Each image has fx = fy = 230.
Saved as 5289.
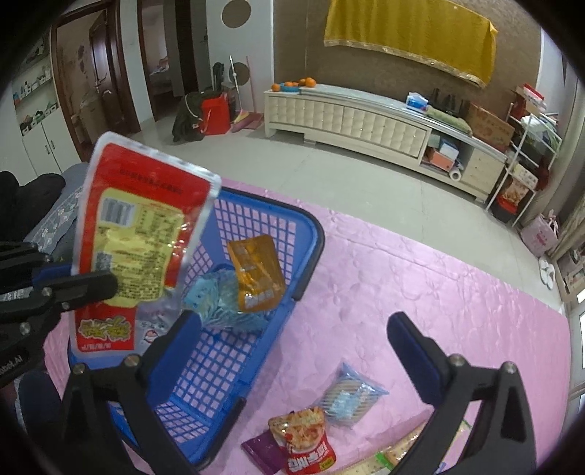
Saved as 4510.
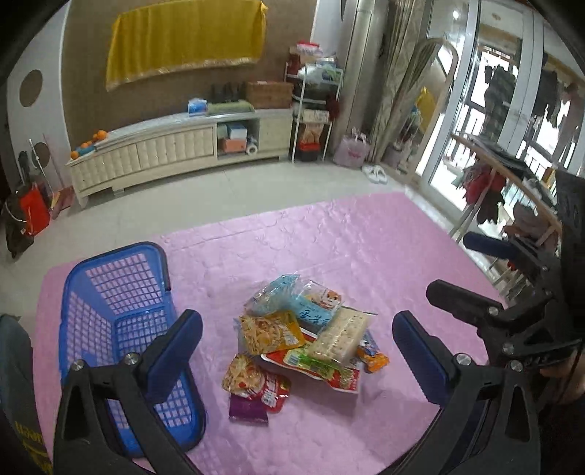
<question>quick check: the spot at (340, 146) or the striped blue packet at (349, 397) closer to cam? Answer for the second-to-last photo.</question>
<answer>striped blue packet at (349, 397)</answer>
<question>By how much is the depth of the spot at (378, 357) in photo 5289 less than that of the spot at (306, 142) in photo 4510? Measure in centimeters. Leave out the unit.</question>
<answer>136.1</answer>
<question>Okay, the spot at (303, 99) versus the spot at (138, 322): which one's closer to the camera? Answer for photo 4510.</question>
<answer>spot at (138, 322)</answer>
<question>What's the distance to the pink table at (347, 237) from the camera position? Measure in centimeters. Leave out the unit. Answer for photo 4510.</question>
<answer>47.9</answer>
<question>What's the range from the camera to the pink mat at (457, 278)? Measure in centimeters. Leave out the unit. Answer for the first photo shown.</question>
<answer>30.6</answer>
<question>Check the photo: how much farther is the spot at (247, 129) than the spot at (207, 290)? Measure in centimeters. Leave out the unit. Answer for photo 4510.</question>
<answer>111.1</answer>
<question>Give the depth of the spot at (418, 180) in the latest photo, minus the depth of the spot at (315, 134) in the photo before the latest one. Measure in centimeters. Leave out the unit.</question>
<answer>33.7</answer>
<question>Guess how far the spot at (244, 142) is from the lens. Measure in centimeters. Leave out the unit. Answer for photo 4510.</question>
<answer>144.0</answer>
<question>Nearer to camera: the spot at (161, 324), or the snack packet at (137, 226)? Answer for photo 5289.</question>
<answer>snack packet at (137, 226)</answer>
